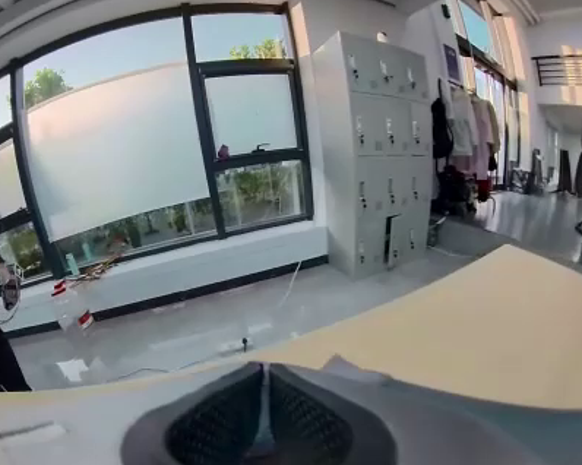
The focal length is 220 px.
Q: farther from camera: the point at (424,366) or the point at (189,329)?
A: I'd go with the point at (189,329).
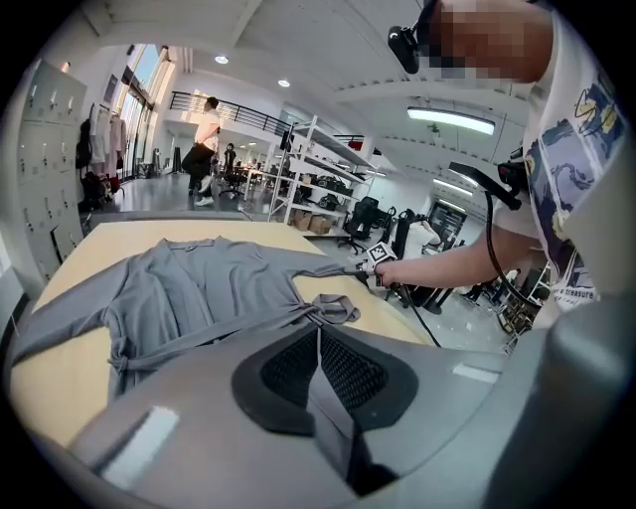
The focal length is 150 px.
Q: farther from camera: the point at (326,284) or the point at (418,154)?
A: I'd go with the point at (418,154).
